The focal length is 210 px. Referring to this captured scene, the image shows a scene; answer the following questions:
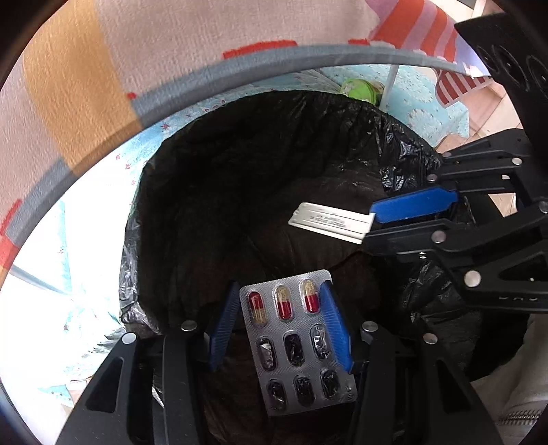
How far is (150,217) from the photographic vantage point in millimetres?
101

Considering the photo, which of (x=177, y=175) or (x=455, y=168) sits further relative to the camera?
(x=177, y=175)

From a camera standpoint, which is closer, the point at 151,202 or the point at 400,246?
the point at 400,246

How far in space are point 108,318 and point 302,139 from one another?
26.0 centimetres

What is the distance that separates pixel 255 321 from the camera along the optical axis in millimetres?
110

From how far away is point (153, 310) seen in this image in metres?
0.091

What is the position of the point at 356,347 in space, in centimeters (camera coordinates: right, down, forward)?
(2.9, 4.3, 6.8)

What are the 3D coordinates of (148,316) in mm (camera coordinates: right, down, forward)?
(-66, 41, 85)

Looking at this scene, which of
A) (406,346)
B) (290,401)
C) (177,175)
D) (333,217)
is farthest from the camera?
(333,217)

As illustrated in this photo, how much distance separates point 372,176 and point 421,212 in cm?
6.2

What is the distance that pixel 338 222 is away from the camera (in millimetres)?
130

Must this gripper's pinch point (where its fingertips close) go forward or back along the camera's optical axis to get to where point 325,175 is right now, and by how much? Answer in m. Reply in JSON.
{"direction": "forward", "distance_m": 0.037}

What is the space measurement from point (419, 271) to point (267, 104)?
169 millimetres

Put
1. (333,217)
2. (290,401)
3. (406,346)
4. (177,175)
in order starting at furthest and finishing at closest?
(333,217) → (177,175) → (290,401) → (406,346)

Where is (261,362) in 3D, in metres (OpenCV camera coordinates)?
(-0.010, 0.070, 0.100)

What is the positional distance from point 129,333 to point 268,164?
141 mm

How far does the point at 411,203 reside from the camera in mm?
100

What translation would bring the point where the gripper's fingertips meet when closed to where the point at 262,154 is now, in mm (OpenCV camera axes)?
(-12, -94, 17)

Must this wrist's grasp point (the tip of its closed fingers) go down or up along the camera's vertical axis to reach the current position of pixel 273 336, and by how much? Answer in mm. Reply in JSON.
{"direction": "down", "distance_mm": 21}

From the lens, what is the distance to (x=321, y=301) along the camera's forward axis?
0.111 meters

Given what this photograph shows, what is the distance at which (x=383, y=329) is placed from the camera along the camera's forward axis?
7.2cm

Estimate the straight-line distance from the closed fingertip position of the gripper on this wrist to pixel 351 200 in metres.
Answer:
0.091

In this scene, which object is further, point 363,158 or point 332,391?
point 363,158

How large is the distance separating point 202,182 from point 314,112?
0.301 feet

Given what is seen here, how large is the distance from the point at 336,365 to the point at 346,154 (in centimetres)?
14.7

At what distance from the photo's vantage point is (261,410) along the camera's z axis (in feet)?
0.307

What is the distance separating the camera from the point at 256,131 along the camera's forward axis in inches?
5.23
